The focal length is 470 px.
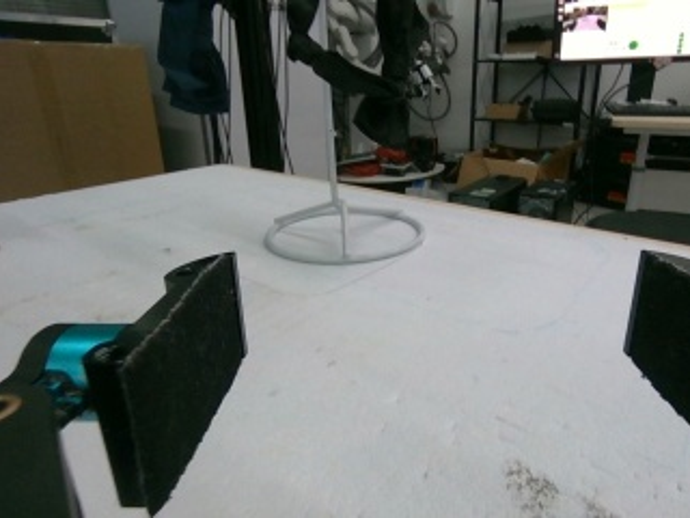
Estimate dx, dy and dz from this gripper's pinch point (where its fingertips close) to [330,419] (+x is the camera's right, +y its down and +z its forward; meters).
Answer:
(-0.024, 0.061, 0.087)

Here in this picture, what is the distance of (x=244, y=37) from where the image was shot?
1285mm

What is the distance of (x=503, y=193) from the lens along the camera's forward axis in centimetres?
164.8

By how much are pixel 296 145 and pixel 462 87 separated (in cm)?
168.9

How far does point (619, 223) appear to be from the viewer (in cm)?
108.6

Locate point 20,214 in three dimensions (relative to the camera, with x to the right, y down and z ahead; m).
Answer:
(-0.343, -0.047, 0.526)

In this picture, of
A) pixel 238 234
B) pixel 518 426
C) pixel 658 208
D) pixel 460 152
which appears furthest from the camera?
pixel 460 152

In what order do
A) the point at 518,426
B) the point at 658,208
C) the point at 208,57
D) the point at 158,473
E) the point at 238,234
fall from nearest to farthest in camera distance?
the point at 158,473
the point at 518,426
the point at 208,57
the point at 238,234
the point at 658,208

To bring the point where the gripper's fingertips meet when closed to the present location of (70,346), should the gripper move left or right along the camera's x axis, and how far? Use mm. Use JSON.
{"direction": "left", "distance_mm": 60}

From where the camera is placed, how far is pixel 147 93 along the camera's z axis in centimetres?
197.9

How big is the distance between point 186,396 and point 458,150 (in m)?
3.457

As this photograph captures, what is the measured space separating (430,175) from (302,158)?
1160 mm

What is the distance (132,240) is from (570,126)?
2911mm

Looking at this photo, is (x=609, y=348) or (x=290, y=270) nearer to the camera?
(x=609, y=348)

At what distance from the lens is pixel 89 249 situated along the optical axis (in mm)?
414

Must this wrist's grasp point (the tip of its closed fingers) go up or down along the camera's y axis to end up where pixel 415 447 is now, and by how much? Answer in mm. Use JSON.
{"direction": "down", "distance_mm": 67}

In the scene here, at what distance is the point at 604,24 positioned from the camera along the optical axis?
142.1 centimetres

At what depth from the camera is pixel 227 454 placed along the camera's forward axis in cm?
18.5

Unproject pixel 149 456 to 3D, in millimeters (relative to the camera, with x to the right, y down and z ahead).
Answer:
(-27, 27, 67)

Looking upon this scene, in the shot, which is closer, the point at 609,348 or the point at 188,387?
the point at 188,387

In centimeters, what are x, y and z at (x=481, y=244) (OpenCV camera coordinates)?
(11.2, -1.2, 37.6)

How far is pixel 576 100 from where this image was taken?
8.655 ft

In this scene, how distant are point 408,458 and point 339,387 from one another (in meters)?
0.053

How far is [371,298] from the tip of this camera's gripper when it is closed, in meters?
0.190

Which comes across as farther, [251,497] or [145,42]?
[145,42]

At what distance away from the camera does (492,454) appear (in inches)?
6.81

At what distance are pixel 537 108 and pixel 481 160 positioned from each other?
500 mm
